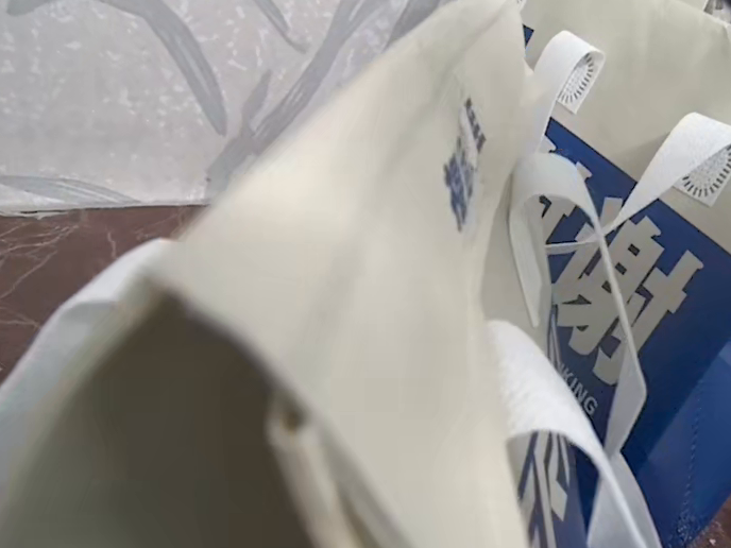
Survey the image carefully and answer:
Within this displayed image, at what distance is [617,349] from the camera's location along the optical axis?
0.31m

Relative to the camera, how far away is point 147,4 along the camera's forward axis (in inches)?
21.96

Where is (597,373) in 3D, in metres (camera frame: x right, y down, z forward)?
(0.108, 0.043, 0.317)

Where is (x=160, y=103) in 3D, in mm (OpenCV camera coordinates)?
(-158, -128, 601)

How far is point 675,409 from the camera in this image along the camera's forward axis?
11.24 inches

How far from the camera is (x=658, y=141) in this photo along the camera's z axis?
31.5 centimetres

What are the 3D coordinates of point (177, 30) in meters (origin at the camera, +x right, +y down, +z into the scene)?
(-0.139, -0.177, 0.576)

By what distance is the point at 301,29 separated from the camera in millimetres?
616

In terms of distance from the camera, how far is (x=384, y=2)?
0.63m

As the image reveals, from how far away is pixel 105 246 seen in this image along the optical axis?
0.54 metres

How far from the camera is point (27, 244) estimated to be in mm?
526

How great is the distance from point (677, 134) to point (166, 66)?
42.6 centimetres

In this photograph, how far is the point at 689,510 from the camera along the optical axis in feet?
1.10

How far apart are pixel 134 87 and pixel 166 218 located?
98 mm
